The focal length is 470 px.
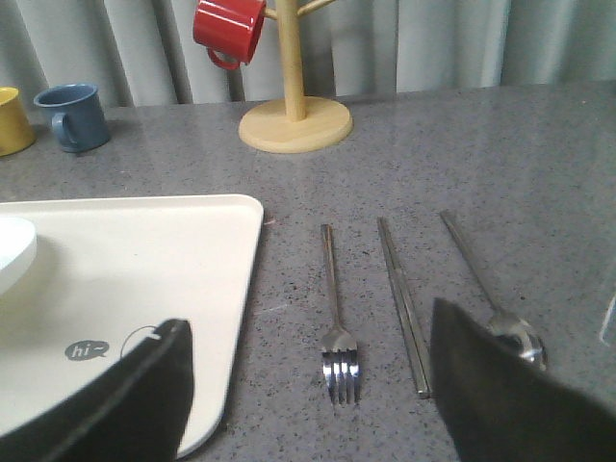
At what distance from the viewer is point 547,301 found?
1.153 ft

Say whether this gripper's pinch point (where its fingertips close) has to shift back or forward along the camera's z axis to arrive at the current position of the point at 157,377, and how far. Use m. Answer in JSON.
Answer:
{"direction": "back", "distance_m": 0.024}

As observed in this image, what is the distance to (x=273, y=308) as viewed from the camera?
1.201 feet

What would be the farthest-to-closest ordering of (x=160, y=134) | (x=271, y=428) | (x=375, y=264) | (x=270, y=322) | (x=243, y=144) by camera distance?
(x=160, y=134) > (x=243, y=144) > (x=375, y=264) > (x=270, y=322) > (x=271, y=428)

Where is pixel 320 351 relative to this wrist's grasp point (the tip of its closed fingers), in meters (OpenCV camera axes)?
(0.008, 0.060, 0.214)

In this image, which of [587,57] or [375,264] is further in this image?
[587,57]

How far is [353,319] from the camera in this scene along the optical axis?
0.351 meters

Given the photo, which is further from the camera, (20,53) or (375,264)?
(20,53)

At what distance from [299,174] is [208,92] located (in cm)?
26.9

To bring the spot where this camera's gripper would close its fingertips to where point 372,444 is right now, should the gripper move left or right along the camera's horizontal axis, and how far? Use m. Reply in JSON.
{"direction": "right", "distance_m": 0.036}

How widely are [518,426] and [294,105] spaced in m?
0.558

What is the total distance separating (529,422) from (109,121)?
0.707 metres

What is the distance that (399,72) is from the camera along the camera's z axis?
0.684 meters

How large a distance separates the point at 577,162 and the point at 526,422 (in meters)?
0.507

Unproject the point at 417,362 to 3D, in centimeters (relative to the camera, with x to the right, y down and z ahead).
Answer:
(7.4, 9.4, 31.4)

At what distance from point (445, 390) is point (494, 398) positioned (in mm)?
25

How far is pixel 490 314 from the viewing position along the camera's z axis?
0.346 metres

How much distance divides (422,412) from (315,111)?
0.432 meters

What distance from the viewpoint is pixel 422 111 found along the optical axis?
0.634 metres

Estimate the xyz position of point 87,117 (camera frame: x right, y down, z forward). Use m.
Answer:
(-0.270, -0.126, 0.592)

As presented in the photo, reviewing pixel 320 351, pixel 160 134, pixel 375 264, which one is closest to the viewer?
pixel 320 351

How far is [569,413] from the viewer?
7.1cm

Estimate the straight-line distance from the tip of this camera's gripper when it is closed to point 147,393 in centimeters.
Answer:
4.3

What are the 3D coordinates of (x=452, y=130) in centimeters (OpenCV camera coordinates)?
(18.1, -11.0, 58.4)

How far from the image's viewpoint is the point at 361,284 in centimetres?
38.0

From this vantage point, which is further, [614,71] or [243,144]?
[614,71]

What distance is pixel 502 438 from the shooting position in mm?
81
